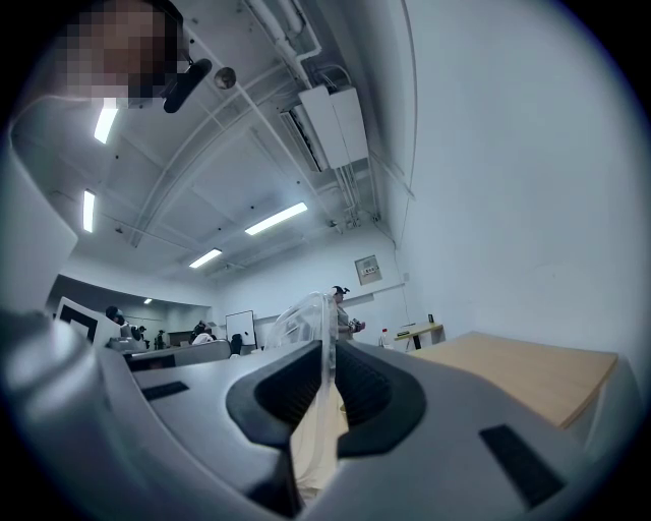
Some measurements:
What's the distance from my viewpoint to the spot at (352, 307)? Write numbers in words.
=> three hundred nineteen centimetres
More than 800 centimetres between the camera and the spot at (376, 248)? Write 1 for yes and 0 for no.
=> 0
Work out how far the spot at (220, 193) is from the camera's viewpoint. Write numbers in words.
=> two hundred thirty-three centimetres
How far is the spot at (464, 186) from where the picture was taken? Write numbers in words.
=> sixty-four centimetres
Tell me the distance between the camera and the spot at (425, 213). Write numbers in words.
=> one hundred twenty-seven centimetres
Quick one: depth of the spot at (461, 307)? Write numbers in words.
=> one hundred four centimetres
